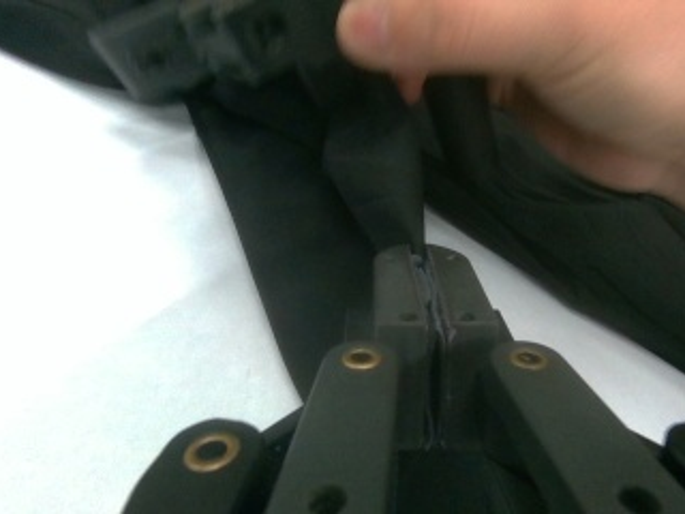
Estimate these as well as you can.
From the lens, the pinched cloth at (379, 183) is about 15.6 centimeters away.
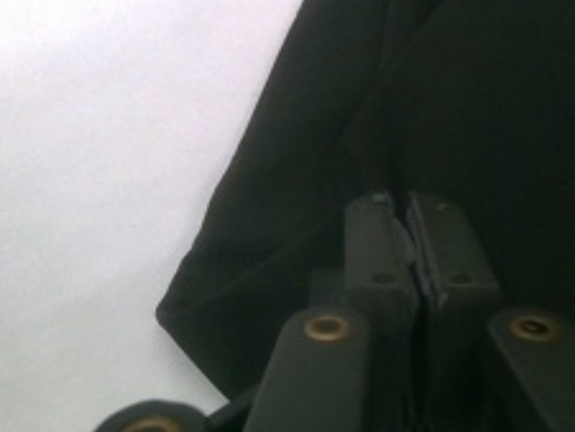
From the lens, the point at (228, 313) is about 9.8 centimeters away.
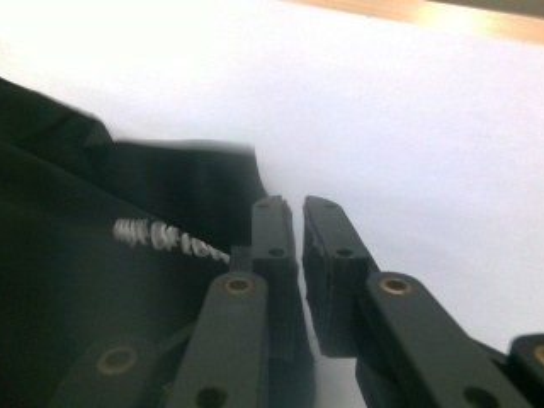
From the lens, the cloth at (4, 211) is about 15.8 centimeters away.
